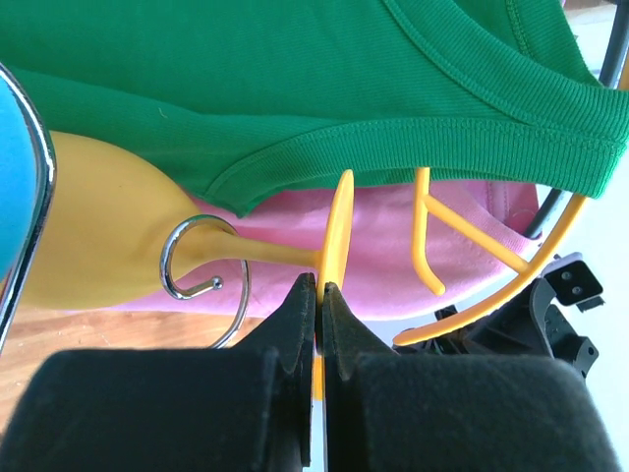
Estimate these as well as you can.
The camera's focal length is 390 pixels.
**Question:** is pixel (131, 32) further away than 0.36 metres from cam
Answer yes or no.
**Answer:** no

